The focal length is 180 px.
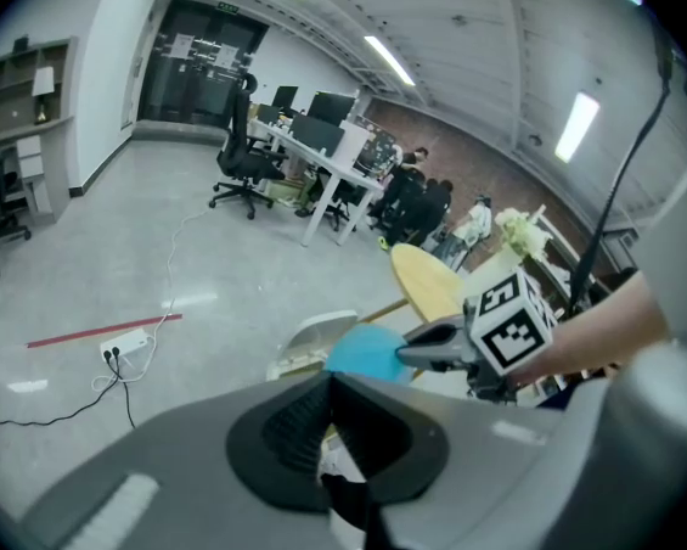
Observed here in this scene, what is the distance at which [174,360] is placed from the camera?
53.6cm

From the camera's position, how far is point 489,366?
162 mm

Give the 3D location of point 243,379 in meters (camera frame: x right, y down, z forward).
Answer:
(-0.428, 0.456, 0.662)

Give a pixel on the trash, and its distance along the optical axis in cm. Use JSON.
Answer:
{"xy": [365, 351], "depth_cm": 26.6}

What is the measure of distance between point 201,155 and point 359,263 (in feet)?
9.122

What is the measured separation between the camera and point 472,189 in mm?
2885

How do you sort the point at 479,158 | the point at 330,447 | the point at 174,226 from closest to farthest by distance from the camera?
1. the point at 330,447
2. the point at 174,226
3. the point at 479,158

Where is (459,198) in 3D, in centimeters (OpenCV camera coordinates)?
(216.5, -141.6, 305.1)

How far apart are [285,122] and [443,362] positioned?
240.1 centimetres

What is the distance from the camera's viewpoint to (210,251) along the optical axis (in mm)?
1031

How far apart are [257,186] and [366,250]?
1.572 metres

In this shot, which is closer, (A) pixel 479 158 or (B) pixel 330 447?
(B) pixel 330 447

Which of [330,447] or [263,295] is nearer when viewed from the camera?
[330,447]

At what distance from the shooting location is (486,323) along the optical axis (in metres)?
0.155

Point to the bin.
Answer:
(307, 342)

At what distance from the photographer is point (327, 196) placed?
53.73 inches

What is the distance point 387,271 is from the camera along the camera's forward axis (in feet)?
7.062

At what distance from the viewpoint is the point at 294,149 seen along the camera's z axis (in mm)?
1522

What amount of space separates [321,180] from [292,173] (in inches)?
16.22
